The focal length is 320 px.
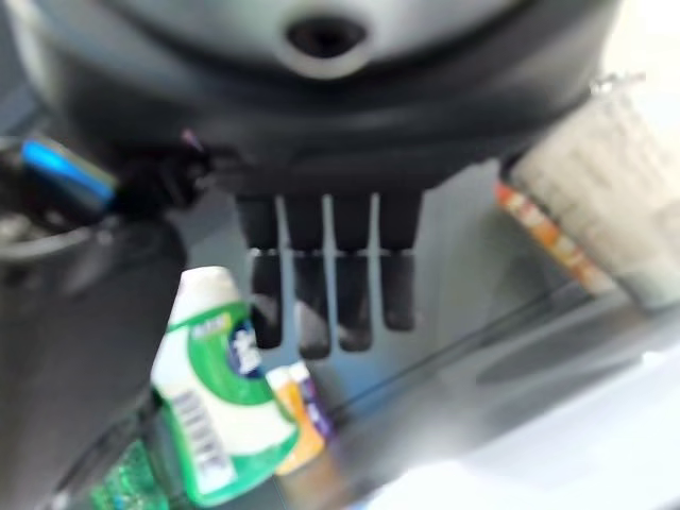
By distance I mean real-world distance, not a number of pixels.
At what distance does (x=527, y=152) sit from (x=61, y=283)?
0.208 metres

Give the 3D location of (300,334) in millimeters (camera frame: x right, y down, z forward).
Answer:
(-16, 28, 132)

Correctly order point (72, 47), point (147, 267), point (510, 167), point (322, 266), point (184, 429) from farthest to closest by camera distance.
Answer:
point (510, 167) > point (322, 266) > point (184, 429) > point (147, 267) > point (72, 47)

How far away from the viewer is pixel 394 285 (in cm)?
13.4

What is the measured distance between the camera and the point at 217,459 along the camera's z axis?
0.346ft

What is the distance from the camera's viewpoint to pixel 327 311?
0.136m

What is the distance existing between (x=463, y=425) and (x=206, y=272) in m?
0.128

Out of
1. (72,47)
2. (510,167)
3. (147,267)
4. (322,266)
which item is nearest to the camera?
(72,47)

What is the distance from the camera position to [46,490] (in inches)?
3.07

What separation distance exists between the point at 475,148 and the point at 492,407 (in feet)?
0.412

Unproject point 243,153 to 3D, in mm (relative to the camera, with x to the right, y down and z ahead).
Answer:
(-19, -22, 63)

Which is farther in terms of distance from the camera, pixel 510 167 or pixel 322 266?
pixel 510 167

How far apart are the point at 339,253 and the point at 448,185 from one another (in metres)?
0.315

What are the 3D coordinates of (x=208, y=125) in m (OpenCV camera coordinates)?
(-0.023, -0.025, 0.056)

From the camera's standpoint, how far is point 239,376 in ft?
0.372

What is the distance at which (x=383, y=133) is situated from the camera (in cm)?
5.6

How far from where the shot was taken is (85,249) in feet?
0.207

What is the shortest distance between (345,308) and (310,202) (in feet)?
0.146

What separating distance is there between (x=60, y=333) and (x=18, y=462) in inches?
1.30

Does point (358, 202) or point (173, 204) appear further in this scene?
point (358, 202)

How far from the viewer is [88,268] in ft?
0.210

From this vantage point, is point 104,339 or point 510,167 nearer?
point 104,339

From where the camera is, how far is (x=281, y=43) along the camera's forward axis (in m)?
0.044
